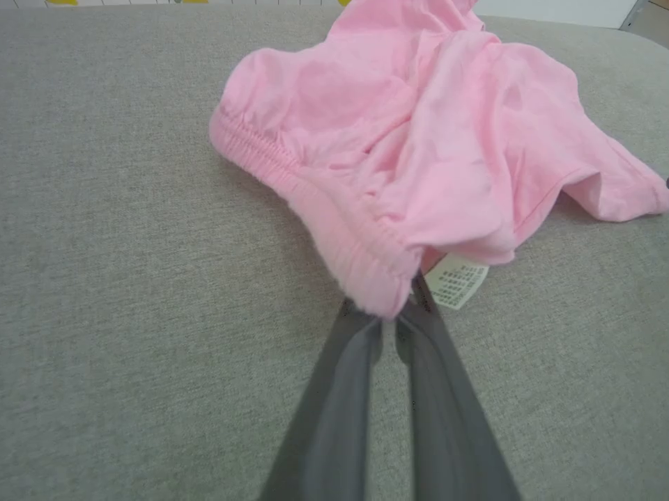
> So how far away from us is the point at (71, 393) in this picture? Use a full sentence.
From where the picture was taken, the point at (71, 393) is about 5.4 inches away.
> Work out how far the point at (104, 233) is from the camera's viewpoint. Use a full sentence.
Along the camera's viewing axis, the point at (104, 233) is 6.6 inches out.
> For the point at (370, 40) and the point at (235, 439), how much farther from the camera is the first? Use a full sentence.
Measured from the camera, the point at (370, 40) sits behind the point at (235, 439) by 5.3 inches.
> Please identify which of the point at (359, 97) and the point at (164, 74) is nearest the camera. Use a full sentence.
Between the point at (359, 97) and the point at (164, 74), the one more in the foreground is the point at (359, 97).
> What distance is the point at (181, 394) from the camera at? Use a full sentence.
The point at (181, 394) sits 5.5 inches from the camera.
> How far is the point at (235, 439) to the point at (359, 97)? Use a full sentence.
As the crow flies, the point at (235, 439) to the point at (359, 97) is 6.6 inches.
